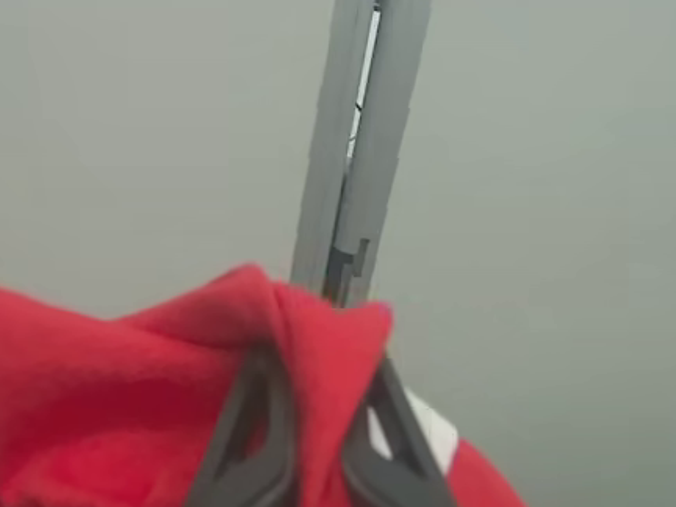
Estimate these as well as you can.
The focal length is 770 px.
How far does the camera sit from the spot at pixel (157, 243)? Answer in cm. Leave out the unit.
61.0

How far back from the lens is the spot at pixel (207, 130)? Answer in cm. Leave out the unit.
59.2

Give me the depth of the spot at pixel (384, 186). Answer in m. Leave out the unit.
0.653

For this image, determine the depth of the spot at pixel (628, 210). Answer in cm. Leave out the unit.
71.6

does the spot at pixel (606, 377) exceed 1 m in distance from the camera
No

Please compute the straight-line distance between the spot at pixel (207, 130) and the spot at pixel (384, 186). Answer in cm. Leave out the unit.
15.5

